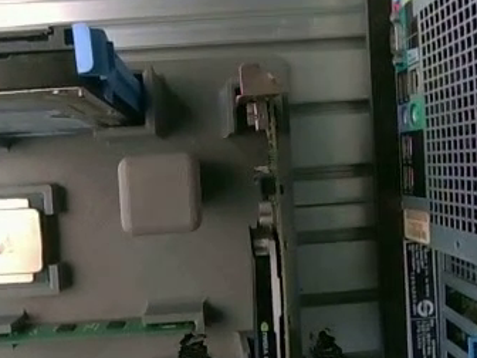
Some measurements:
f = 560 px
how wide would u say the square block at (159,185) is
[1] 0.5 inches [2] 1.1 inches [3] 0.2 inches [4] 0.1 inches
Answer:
2
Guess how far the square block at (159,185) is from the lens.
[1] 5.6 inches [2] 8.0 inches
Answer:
2
